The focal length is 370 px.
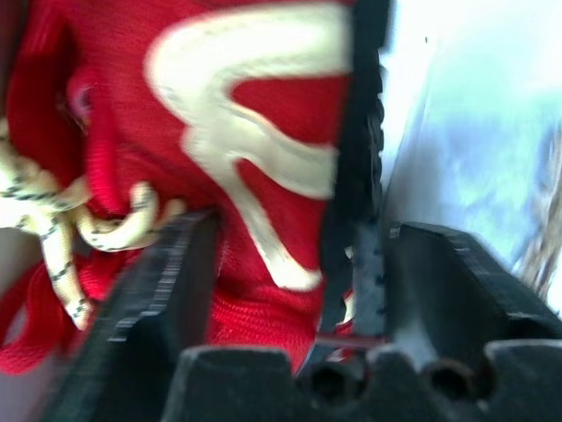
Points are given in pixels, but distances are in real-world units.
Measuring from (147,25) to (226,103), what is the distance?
0.023m

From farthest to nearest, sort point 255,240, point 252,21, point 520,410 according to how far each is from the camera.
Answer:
point 255,240
point 252,21
point 520,410

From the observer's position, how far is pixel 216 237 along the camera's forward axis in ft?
0.336

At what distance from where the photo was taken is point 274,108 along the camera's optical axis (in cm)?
8.5

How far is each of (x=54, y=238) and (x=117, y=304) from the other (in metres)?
0.046

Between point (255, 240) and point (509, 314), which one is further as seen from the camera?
point (255, 240)

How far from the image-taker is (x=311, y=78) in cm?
8.1

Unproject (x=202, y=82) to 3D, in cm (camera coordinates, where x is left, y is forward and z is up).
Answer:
(1.8, 8.4, 2.9)

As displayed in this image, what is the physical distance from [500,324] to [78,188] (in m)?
0.098

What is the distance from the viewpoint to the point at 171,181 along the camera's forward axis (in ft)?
0.311

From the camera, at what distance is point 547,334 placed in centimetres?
6.0

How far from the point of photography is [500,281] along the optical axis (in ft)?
0.222

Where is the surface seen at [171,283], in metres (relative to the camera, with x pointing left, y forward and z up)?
(0.020, 0.065, -0.013)

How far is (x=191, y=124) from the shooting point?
90 mm

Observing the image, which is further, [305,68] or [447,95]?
[447,95]

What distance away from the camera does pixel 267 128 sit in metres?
0.088

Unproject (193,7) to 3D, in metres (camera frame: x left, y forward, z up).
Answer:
(0.018, 0.074, 0.041)

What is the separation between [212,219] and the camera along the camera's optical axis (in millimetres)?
98

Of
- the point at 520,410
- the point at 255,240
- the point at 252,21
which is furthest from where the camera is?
the point at 255,240

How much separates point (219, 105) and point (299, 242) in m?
0.044

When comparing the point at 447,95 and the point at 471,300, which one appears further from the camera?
the point at 447,95

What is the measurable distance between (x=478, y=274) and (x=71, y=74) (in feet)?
0.331

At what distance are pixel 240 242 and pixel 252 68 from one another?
0.163 ft
